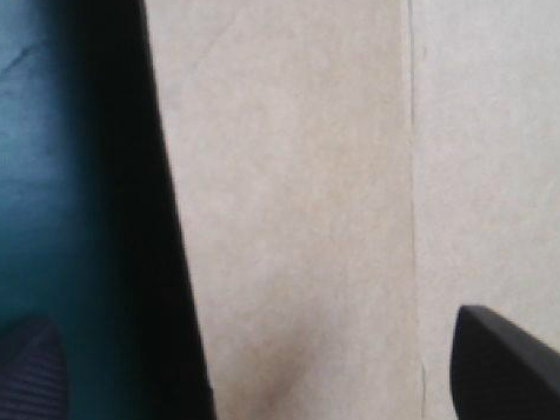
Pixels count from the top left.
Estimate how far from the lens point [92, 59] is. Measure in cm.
11.9
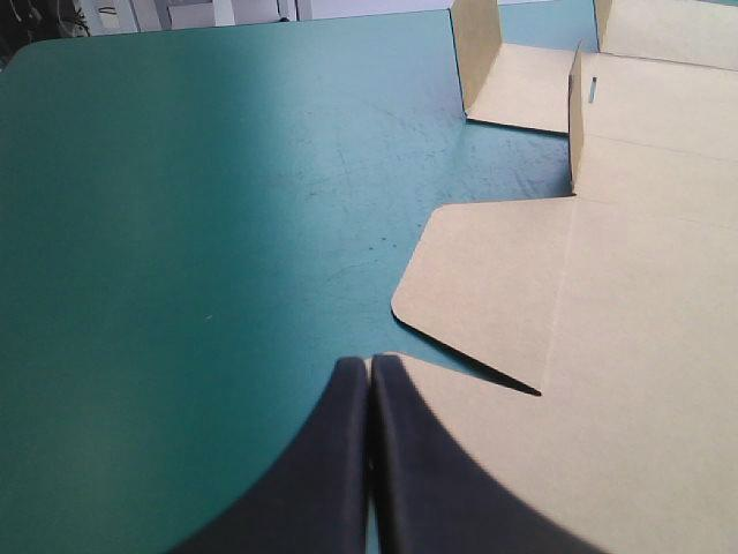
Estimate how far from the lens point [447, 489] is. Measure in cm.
7.0
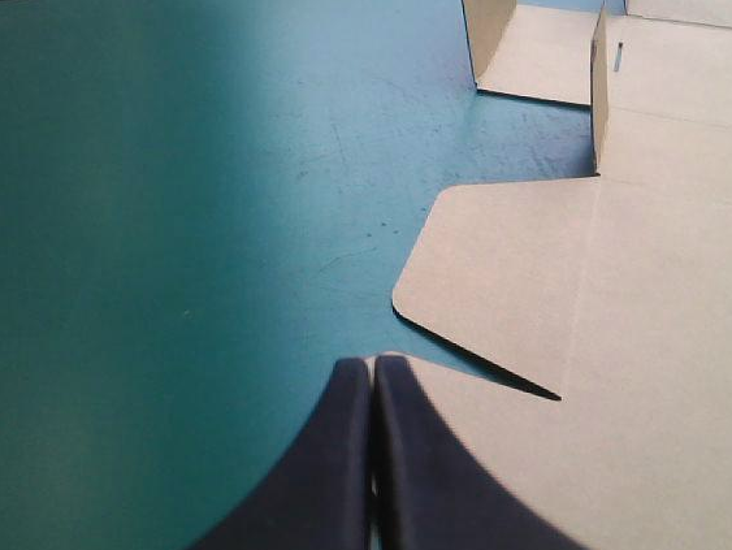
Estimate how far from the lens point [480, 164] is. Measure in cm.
45.3
